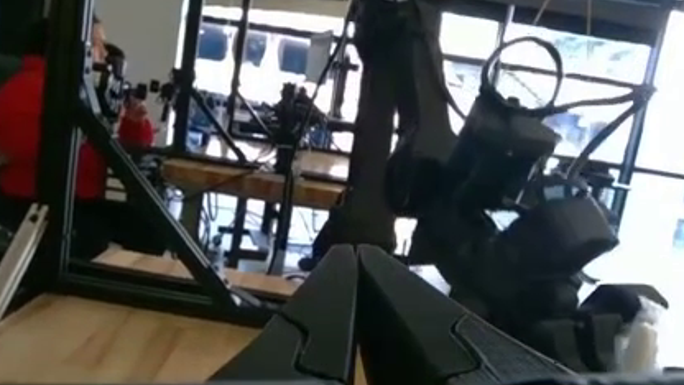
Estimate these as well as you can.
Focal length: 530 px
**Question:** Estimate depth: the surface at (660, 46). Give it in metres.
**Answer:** 3.99m

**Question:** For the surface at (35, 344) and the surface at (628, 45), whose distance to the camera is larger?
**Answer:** the surface at (628, 45)

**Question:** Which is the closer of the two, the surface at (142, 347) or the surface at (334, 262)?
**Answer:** the surface at (334, 262)

